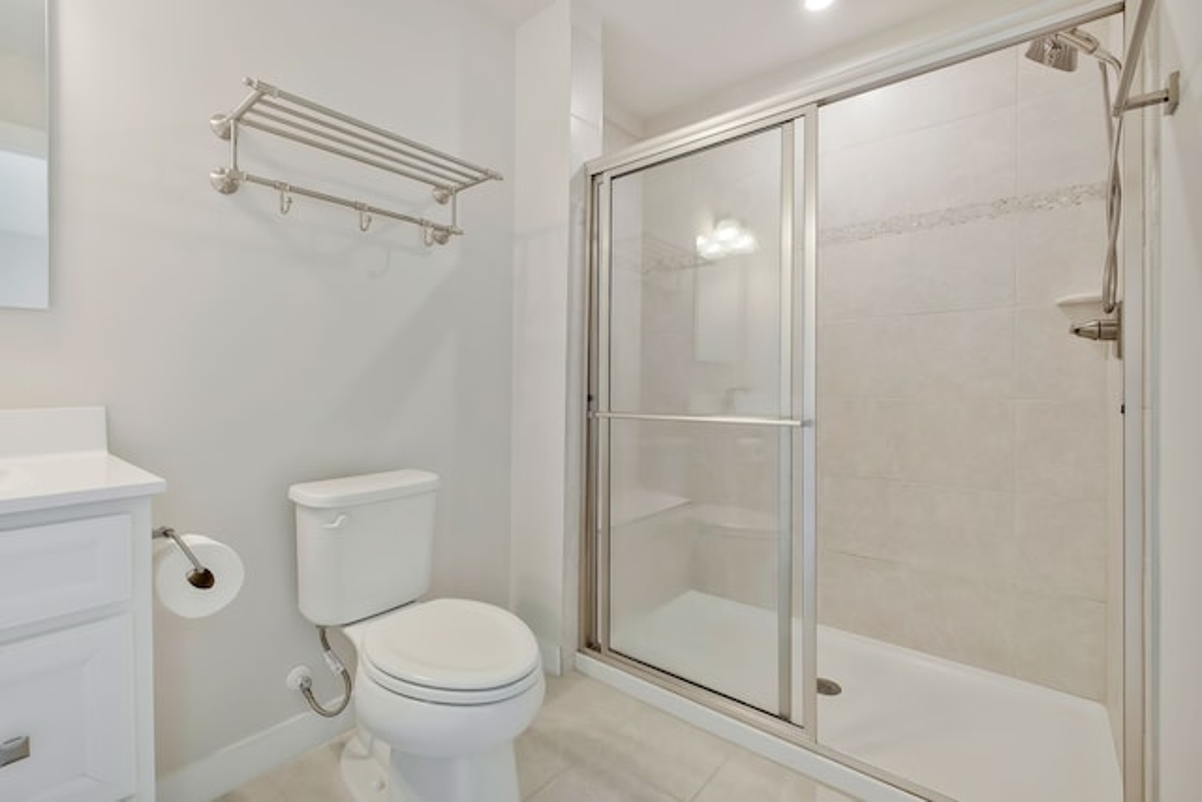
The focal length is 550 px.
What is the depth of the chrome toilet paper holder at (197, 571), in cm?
113.3
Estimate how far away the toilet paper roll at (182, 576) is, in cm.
112.1
